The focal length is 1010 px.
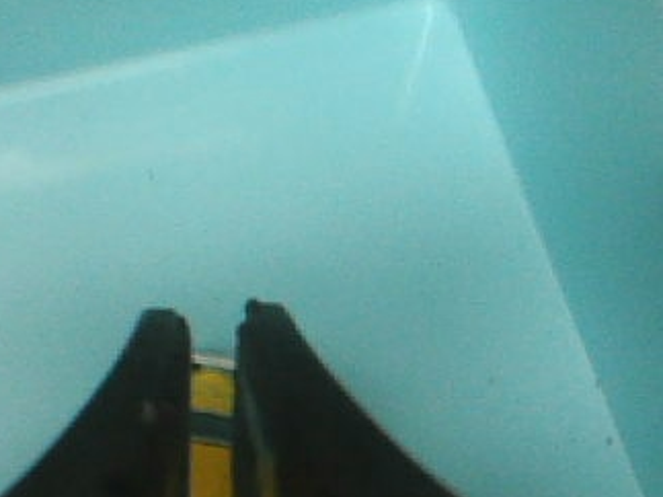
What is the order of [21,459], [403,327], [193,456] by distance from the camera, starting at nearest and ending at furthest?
1. [193,456]
2. [21,459]
3. [403,327]

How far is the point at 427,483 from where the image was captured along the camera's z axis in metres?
0.082

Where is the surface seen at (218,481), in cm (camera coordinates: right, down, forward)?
(-1.3, 2.6, 11.9)

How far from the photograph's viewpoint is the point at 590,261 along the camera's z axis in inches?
11.21

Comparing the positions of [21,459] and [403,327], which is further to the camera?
[403,327]

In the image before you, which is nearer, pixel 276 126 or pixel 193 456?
pixel 193 456

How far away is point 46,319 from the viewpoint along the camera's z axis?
0.910 ft

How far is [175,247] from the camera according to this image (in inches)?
11.33

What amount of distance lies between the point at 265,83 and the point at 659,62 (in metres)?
0.116

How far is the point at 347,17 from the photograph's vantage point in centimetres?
30.9

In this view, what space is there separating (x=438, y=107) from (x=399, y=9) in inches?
1.30

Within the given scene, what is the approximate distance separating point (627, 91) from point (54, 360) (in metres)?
0.163

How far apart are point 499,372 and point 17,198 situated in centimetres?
14.3

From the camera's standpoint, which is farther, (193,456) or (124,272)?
(124,272)

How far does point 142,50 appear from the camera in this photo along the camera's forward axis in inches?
11.65

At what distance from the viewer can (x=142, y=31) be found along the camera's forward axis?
0.288m

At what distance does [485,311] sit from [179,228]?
8.8 cm

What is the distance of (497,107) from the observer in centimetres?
30.9

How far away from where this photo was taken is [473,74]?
31.5cm

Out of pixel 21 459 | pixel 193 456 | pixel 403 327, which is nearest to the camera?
pixel 193 456

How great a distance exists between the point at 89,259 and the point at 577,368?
5.38 inches

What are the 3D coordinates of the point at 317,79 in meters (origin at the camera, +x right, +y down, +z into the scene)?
(-0.004, -0.052, 0.307)

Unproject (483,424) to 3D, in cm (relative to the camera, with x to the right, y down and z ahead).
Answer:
(3.9, 4.5, 28.0)
